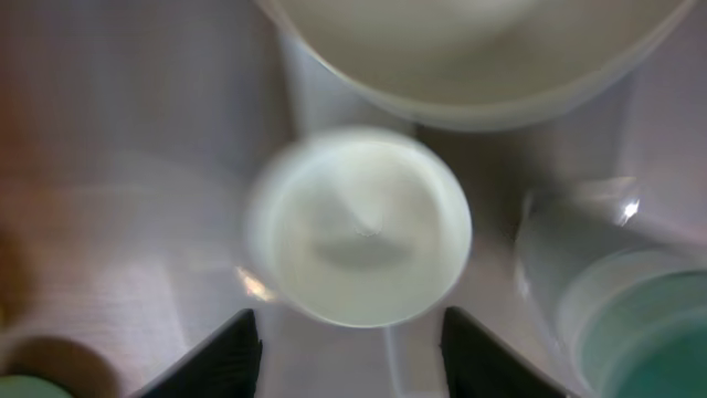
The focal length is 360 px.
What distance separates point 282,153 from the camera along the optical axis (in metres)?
0.24

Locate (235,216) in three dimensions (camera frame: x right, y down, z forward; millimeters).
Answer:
(-85, 11, 257)

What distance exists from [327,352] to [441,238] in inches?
5.50

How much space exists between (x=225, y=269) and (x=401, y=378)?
172 millimetres

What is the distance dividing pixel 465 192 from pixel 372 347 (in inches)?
5.83

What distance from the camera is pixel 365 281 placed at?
0.869 feet

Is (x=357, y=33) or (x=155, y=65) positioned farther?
(x=155, y=65)

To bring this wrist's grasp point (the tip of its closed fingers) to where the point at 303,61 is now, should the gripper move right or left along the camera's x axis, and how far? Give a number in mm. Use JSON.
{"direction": "left", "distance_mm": 30}

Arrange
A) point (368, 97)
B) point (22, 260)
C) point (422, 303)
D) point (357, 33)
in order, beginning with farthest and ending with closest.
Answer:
point (22, 260)
point (422, 303)
point (368, 97)
point (357, 33)

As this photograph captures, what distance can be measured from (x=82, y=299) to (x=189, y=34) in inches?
9.11

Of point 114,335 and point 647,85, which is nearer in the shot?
point 647,85

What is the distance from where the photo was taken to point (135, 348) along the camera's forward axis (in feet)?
1.01

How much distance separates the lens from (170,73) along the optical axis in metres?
0.22

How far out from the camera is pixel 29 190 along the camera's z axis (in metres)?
0.26

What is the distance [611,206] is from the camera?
0.785 ft

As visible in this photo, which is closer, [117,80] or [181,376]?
[181,376]

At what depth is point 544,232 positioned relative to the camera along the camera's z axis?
0.716 feet

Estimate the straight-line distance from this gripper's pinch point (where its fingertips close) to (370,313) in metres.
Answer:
0.16

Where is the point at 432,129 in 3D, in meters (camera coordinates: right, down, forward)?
(0.049, -0.045, 0.228)

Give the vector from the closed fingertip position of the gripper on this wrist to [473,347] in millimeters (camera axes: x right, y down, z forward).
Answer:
(24, -5, -25)

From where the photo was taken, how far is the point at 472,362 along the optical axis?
0.226 feet

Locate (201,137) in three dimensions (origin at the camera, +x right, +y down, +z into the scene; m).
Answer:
(-0.102, -0.042, 0.238)

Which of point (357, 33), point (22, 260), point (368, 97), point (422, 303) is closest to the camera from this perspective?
point (357, 33)

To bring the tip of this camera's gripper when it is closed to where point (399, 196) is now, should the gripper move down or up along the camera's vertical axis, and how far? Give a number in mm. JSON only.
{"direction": "up", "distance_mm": 36}

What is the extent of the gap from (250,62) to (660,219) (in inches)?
11.40

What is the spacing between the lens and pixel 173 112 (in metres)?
0.23

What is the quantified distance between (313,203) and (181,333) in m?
0.17
